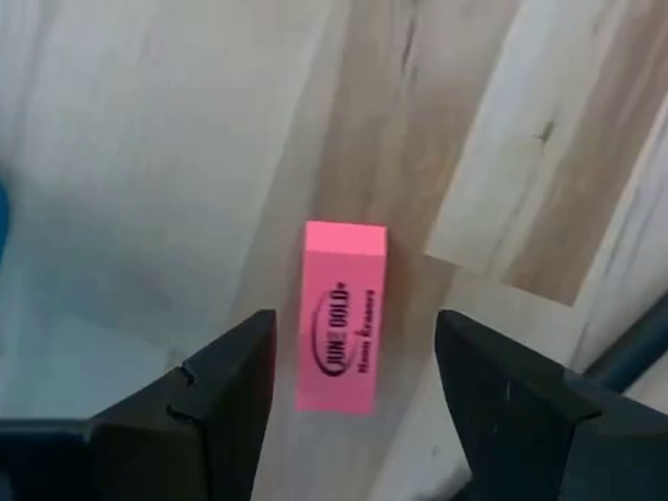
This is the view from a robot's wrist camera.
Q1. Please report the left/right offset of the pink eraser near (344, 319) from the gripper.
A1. left 0.005 m

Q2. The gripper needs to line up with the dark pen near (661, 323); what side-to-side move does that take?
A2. right 0.079 m

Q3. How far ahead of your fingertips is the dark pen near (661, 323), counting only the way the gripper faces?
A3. around 0.008 m

